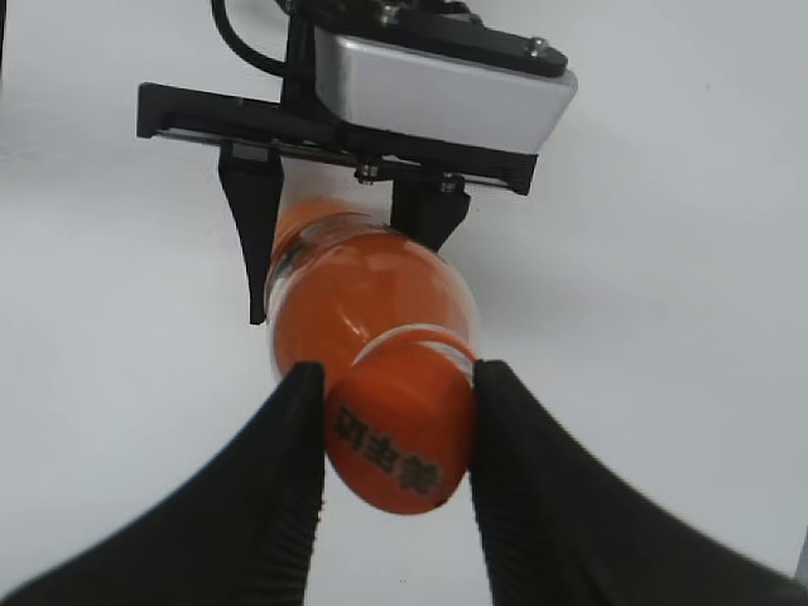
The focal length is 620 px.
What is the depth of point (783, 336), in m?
0.42
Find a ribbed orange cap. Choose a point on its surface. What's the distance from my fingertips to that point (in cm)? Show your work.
Where the fingertips would meet: at (400, 411), depth ≈ 12.1 cm
Ribbed orange cap: at (397, 442), depth ≈ 10.3 cm
Ahead = object depth - fingertip depth = 10.3 - 12.1 = -1.8 cm
Right of the fingertips ≈ 0.0 cm
Down from the fingertips ≈ 0.1 cm
Total distance = √(ahead² + right² + down²) = √((-1.8)² + 0.0² + 0.1²) = 1.8 cm
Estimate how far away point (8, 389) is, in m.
0.32
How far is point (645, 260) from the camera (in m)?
0.40
